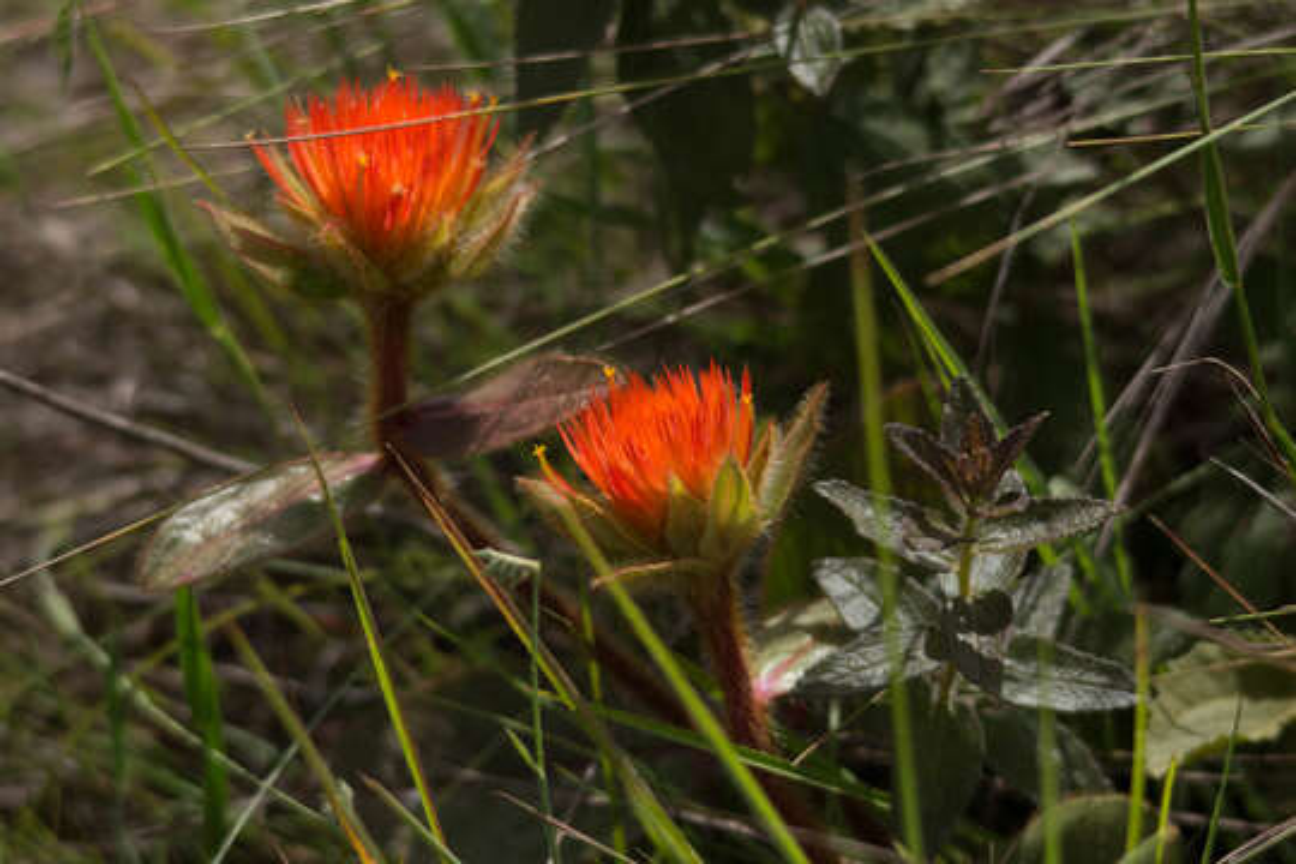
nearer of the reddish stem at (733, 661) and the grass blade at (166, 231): the reddish stem
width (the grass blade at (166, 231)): 0.3 cm
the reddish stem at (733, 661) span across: 0.4 cm
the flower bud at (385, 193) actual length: 3.5 cm
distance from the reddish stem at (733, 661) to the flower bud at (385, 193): 6.4 cm
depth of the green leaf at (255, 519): 22.0 cm
